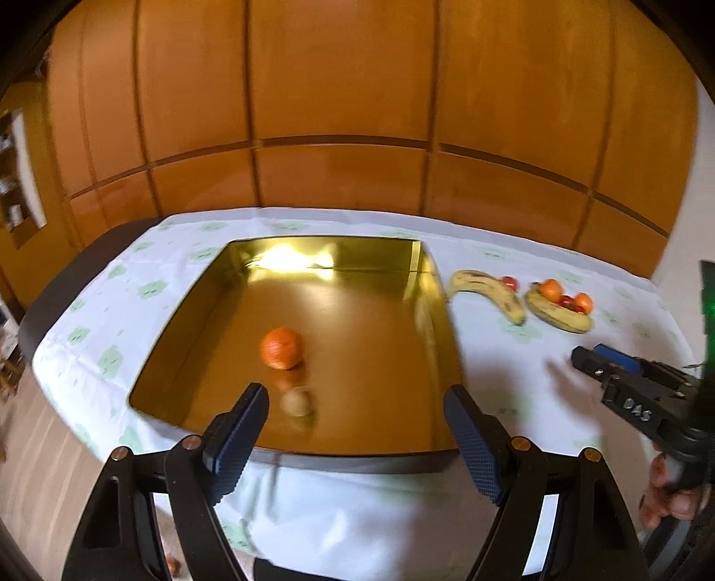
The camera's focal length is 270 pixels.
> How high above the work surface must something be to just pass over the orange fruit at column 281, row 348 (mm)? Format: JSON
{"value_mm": 41}
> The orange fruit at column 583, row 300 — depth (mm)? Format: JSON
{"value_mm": 326}
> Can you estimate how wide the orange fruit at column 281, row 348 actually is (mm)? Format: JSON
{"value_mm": 39}
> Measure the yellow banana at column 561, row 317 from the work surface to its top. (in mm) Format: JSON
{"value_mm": 23}
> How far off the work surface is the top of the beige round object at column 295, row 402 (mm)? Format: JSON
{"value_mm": 29}
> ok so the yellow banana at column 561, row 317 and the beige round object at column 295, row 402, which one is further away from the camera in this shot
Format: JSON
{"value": "yellow banana"}
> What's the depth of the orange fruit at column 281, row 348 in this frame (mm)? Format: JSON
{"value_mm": 239}
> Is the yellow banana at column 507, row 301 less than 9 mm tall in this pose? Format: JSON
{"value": false}
